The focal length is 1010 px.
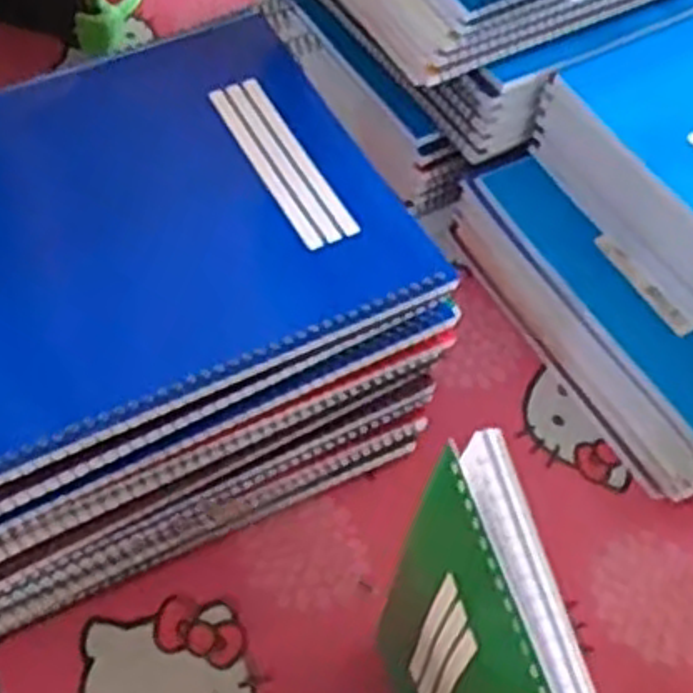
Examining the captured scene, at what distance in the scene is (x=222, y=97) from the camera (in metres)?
0.498

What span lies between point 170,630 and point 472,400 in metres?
0.204

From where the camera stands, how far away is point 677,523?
54.0 centimetres

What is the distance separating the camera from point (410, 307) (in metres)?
0.450

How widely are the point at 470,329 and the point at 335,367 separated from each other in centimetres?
16.6

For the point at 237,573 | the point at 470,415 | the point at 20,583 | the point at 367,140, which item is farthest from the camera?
the point at 367,140

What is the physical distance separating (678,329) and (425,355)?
0.151m

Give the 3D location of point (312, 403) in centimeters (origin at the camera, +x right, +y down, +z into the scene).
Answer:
(-1.6, 2.5, 45.6)

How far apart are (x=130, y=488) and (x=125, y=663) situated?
101mm

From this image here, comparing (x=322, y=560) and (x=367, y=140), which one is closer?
(x=322, y=560)

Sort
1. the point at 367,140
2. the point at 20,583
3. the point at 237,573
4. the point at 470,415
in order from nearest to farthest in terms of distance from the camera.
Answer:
the point at 20,583 → the point at 237,573 → the point at 470,415 → the point at 367,140

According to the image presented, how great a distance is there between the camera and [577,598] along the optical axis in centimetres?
51.1

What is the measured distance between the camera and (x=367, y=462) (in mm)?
533

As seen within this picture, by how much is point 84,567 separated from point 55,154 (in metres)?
0.220

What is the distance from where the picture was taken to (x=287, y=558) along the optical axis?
20.12 inches

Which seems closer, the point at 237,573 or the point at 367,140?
the point at 237,573

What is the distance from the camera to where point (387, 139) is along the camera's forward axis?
0.612m

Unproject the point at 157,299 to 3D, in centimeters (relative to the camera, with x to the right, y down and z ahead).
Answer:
(-11.8, -3.0, 61.8)

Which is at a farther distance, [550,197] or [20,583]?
[550,197]

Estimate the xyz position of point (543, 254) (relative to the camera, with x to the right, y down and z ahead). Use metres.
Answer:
(0.110, -0.053, 0.572)

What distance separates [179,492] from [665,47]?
359 millimetres

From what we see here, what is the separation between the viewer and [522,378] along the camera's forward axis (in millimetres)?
582

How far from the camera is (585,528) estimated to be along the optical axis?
533 mm
